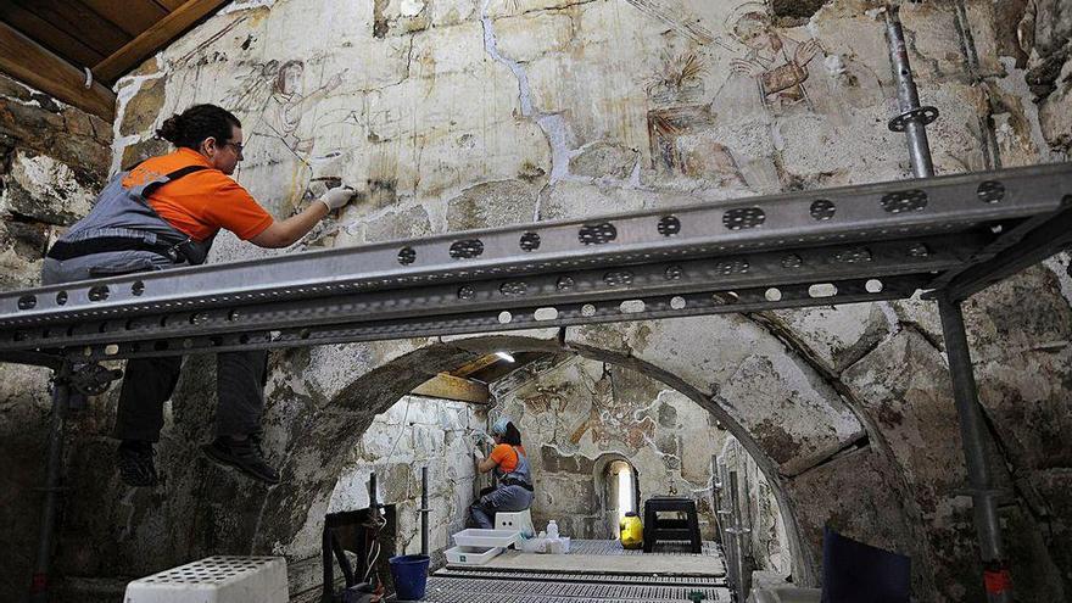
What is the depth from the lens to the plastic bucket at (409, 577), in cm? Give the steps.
Edge pixels: (410, 554), (410, 601)
Real span parallel to the image plane ≈ 21.6 cm
Span in the image = 601 - 554 = 47 px
Focal length ≈ 600 px
Distance = focal length × real span / span in the image = 600 × 21.6 / 47 = 275.7 cm
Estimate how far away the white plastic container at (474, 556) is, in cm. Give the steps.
Edge pixels: (444, 552), (502, 552)
Real span parallel to the image plane ≈ 36.8 cm
Span in the image = 502 - 444 = 58 px
Distance = focal length × real span / span in the image = 600 × 36.8 / 58 = 380.7 cm
